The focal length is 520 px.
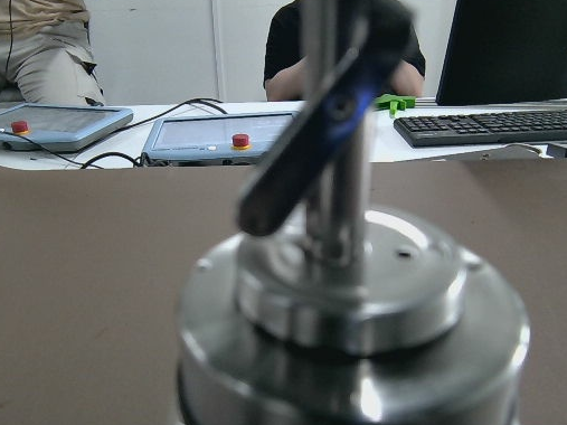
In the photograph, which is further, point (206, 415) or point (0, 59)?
point (0, 59)

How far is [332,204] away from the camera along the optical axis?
133 mm

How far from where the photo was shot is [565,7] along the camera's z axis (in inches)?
26.99

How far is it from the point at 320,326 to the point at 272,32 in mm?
1703

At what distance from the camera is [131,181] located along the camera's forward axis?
1.948 feet

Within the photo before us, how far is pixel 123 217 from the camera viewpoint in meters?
0.511

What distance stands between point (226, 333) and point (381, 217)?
63 mm

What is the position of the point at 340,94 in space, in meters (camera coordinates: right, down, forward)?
(0.013, -0.027, 0.118)

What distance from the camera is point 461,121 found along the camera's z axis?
3.460ft

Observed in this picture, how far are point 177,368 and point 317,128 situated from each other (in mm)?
243

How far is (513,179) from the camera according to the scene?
0.580 meters

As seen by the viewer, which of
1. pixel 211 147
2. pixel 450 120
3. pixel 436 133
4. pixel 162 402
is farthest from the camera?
pixel 450 120

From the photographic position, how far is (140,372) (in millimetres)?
317

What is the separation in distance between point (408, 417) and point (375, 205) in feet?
1.366

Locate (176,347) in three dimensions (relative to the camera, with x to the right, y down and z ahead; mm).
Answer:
(-71, 89, 338)

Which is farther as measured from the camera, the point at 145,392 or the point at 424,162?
the point at 424,162

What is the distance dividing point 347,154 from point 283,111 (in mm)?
1053

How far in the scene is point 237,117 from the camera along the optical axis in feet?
3.496

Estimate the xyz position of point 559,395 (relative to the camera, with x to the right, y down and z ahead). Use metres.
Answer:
(0.159, 0.106, 0.297)

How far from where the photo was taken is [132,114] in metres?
1.123

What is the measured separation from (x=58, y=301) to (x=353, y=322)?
32.8 cm

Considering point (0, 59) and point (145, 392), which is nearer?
point (145, 392)

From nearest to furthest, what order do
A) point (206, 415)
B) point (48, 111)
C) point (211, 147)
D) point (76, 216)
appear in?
1. point (206, 415)
2. point (76, 216)
3. point (211, 147)
4. point (48, 111)
